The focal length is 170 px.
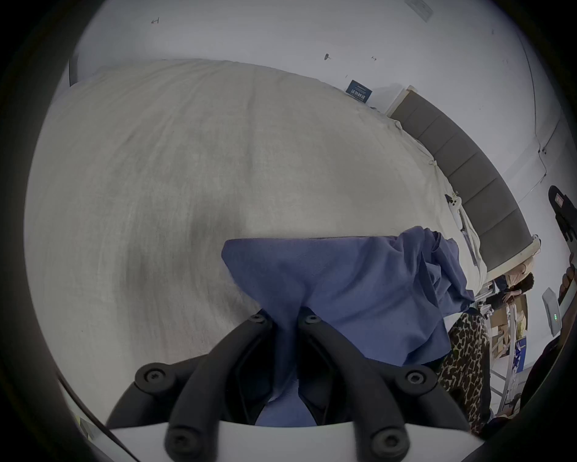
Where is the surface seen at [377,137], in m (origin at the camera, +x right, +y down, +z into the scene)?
(0.286, -0.303, 0.457)

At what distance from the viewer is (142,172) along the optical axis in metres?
0.129

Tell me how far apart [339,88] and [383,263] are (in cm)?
116.1

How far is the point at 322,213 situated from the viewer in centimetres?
19.4

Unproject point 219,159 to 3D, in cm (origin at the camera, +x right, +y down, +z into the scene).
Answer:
(-7.7, -8.1, 17.4)

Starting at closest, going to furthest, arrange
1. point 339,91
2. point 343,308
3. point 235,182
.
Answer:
point 343,308
point 235,182
point 339,91

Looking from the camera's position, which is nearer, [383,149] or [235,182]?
[235,182]

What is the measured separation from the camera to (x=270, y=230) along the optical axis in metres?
0.157

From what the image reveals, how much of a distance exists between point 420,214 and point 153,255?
46.4 centimetres

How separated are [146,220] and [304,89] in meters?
0.623

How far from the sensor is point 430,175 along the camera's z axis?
1.696 ft

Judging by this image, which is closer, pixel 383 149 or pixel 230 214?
pixel 230 214

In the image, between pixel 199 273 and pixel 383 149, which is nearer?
pixel 199 273

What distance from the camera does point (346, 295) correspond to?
0.140 m

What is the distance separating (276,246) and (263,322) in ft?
0.204

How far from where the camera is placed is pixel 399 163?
1.367 feet

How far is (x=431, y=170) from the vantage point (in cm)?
57.8

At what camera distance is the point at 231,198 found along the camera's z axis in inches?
6.16

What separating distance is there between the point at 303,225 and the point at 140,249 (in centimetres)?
15.1

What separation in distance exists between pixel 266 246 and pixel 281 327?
0.204 feet

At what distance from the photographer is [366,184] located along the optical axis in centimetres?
27.0

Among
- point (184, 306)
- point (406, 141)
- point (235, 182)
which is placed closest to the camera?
point (184, 306)

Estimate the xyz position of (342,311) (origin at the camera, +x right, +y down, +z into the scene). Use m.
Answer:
(0.047, 0.071, 0.138)
